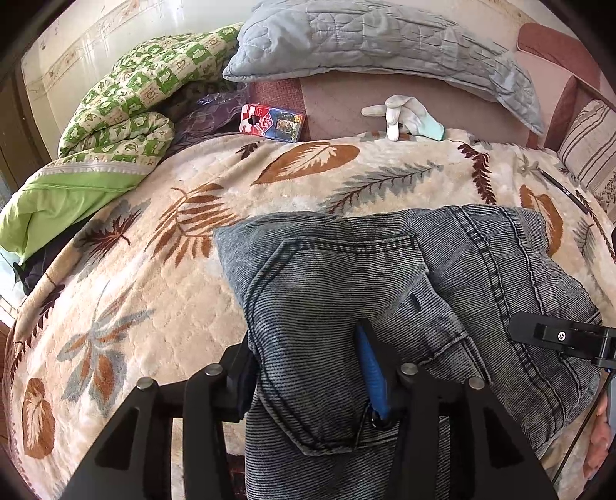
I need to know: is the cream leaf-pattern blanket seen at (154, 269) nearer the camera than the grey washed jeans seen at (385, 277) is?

nope

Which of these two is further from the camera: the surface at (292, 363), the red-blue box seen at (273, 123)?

red-blue box seen at (273, 123)

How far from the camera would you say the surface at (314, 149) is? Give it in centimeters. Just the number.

34.9

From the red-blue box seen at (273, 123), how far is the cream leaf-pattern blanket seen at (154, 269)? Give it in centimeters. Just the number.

32.0

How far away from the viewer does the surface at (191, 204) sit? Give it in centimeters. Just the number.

26.4

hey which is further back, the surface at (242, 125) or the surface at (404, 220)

surface at (242, 125)

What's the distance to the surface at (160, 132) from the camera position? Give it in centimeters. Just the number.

30.5

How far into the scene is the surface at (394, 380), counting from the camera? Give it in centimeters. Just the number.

6.9

